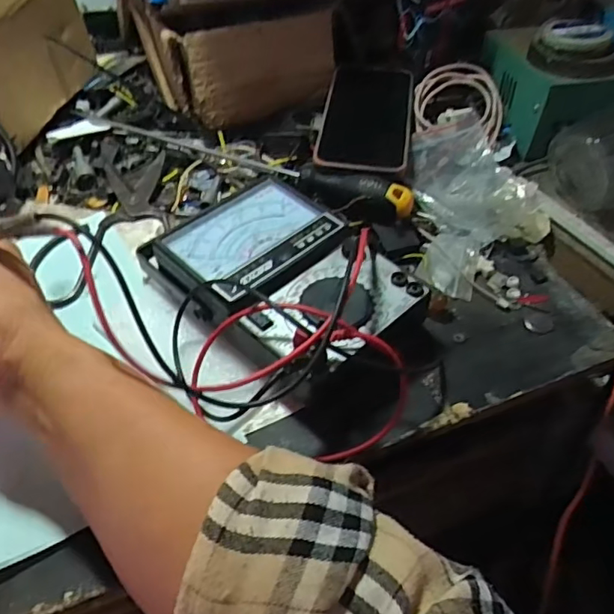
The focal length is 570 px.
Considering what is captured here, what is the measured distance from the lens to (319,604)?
0.738 ft

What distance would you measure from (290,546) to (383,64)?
45.6cm

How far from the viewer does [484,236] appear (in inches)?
17.52

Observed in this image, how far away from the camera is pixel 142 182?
0.509m

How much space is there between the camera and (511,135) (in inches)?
20.59

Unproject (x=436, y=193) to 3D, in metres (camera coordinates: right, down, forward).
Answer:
(0.110, -0.096, 0.480)

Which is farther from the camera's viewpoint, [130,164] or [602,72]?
[130,164]

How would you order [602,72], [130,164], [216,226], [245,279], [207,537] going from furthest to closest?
[130,164]
[602,72]
[216,226]
[245,279]
[207,537]

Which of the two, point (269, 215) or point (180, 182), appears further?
point (180, 182)

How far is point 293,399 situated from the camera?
0.360 m

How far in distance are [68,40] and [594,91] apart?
18.70 inches

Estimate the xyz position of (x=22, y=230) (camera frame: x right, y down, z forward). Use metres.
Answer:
(-0.142, -0.038, 0.282)

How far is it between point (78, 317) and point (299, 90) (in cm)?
29.7

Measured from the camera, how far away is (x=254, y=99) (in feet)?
1.757

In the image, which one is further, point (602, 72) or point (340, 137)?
point (340, 137)

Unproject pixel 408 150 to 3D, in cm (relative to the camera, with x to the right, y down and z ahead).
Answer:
(8.5, -13.1, 47.3)

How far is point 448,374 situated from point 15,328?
25.7 cm

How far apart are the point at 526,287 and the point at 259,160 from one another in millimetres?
252

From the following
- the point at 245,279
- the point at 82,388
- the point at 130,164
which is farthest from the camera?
the point at 130,164

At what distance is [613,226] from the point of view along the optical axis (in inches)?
17.74

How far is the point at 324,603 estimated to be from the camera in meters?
0.226

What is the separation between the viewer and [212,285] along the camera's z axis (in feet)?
1.179

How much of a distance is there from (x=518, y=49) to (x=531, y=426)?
0.348 m
